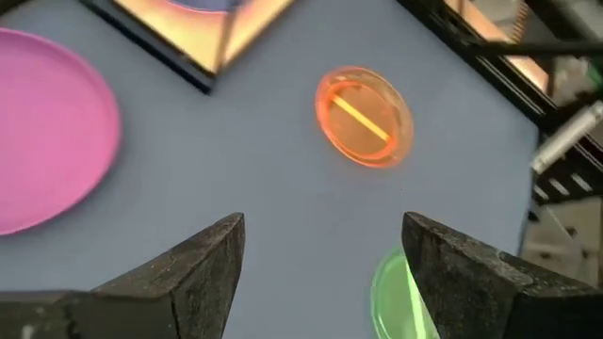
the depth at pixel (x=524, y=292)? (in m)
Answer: 0.057 m.
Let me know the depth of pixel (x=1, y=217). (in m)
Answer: 0.258 m.
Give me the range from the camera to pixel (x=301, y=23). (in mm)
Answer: 464 mm.
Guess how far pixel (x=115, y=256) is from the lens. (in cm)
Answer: 28.8 cm.
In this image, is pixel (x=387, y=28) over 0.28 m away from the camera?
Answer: Yep.
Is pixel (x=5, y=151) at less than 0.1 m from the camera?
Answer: Nope.
